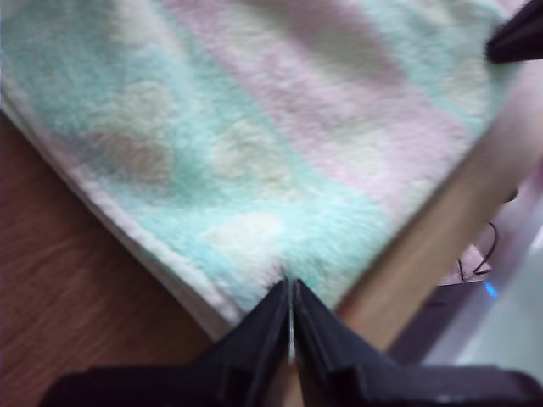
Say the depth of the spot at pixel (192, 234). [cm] Roughly 14 cm
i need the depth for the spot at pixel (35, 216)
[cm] Roughly 13 cm
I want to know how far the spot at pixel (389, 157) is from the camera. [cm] Roughly 19 cm
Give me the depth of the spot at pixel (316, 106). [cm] Roughly 18 cm
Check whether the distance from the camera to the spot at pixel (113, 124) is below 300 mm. Yes
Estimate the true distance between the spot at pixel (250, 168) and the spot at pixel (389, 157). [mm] Roughly 72 mm
